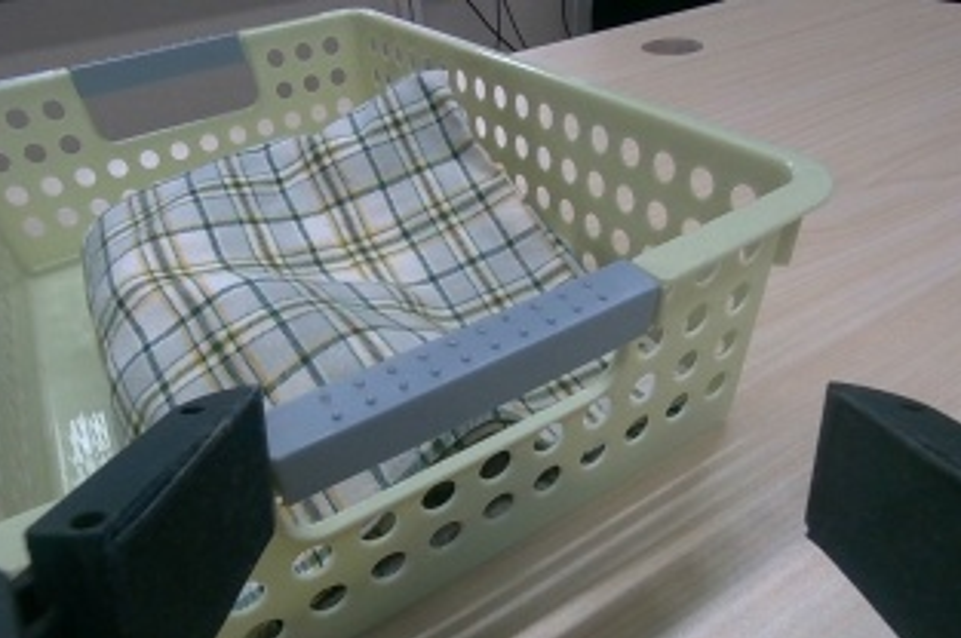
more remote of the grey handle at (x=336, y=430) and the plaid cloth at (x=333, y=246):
the plaid cloth
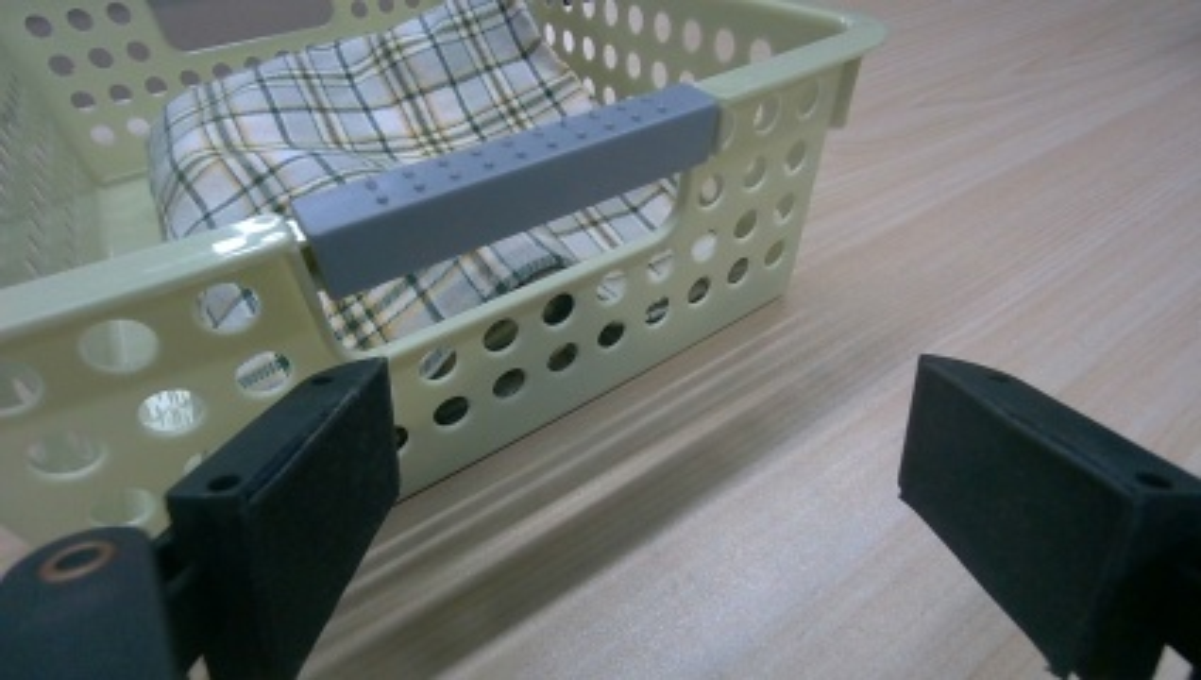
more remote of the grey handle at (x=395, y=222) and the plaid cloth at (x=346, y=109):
the plaid cloth
